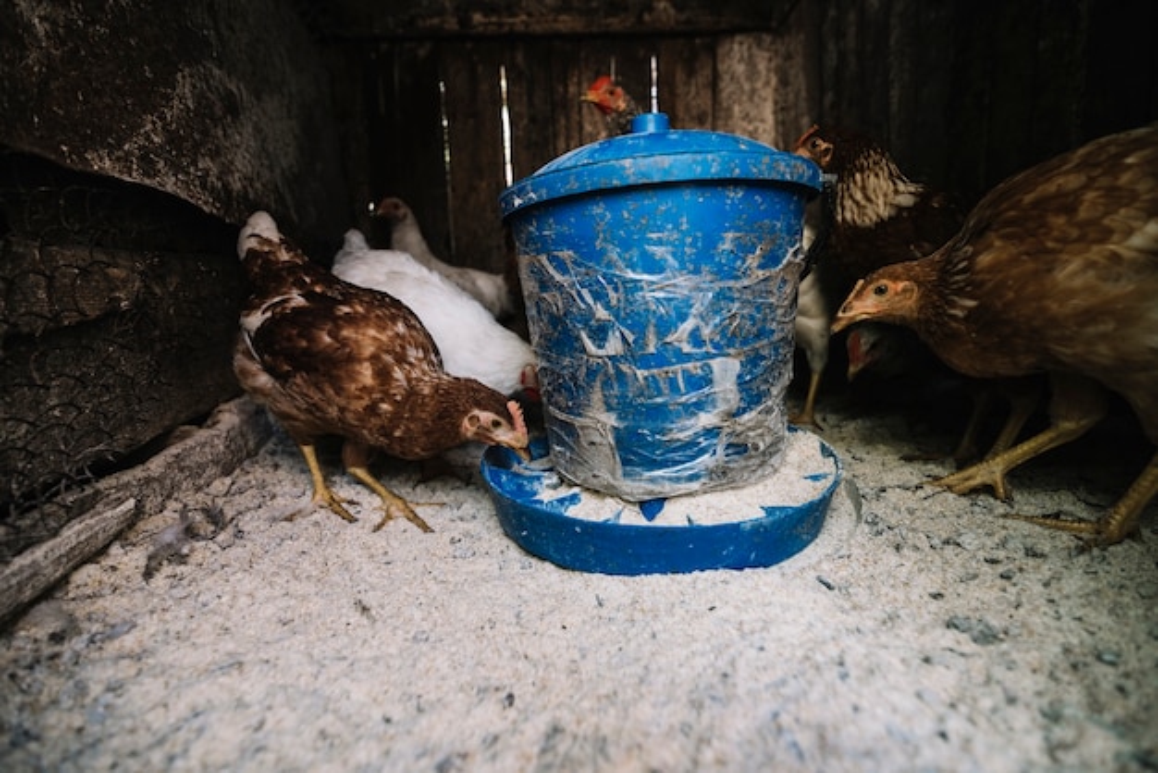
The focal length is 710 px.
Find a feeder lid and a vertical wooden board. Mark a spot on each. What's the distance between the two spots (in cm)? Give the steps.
Feeder lid: pixel (659, 165), depth ≈ 59.2 cm
Vertical wooden board: pixel (474, 152), depth ≈ 147.5 cm
Gap across the image ≈ 41.7 cm
Depth gap = 147.5 - 59.2 = 88.3 cm
Total distance = sqrt(gap across the image^2 + depth gap^2) = sqrt(41.7^2 + 88.3^2) = 97.7 cm
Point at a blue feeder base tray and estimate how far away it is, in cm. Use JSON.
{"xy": [655, 539], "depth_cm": 64.7}
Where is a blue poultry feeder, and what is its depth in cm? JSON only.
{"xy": [663, 306], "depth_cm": 63.5}
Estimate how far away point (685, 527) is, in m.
0.642
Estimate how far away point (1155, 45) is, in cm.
74.9
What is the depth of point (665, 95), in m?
1.478
